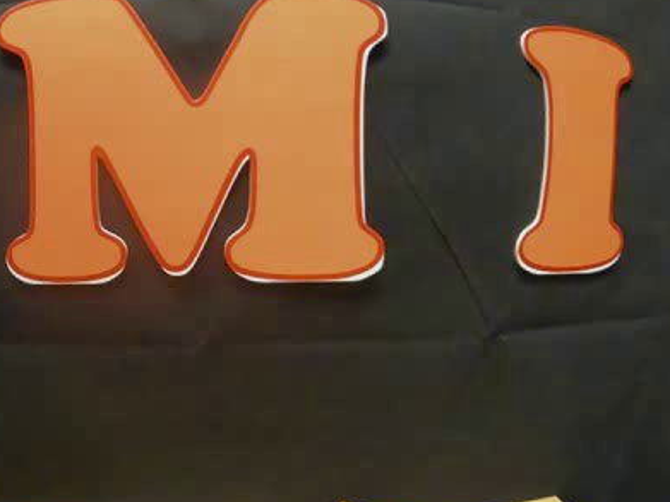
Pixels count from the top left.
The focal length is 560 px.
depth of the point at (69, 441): 21.9 inches
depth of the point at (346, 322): 22.7 inches
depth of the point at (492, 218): 22.9 inches
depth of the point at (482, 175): 22.5 inches
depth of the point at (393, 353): 23.5 inches
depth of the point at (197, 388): 22.2 inches
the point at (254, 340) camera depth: 22.1 inches
